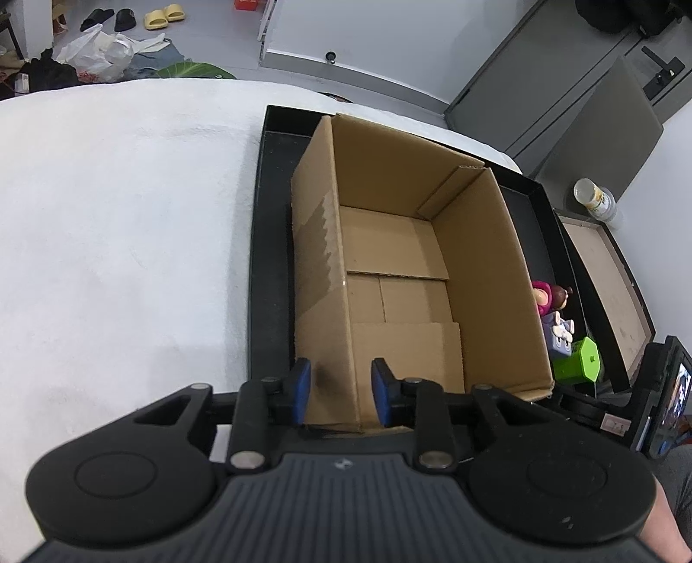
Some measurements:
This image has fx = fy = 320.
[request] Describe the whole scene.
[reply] A black gripper with two blue-tipped fingers reaches toward a brown cardboard box that sits in a black tray, next to a white surface. To the right of the box are a few small colourful objects, including a bright green one, and part of a person's arm is at the edge. In the background there are slippers and bags on a grey floor, near a white wall and a grey door.
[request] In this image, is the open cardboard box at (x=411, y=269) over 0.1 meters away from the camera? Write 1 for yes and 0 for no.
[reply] 1
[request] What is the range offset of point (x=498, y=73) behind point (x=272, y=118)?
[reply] About 0.751 meters further away.
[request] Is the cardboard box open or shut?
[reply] Open
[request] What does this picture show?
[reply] It shows a two-fingered gripper in front of a brown cardboard box in a black tray, with a few small colourful objects beside the box.
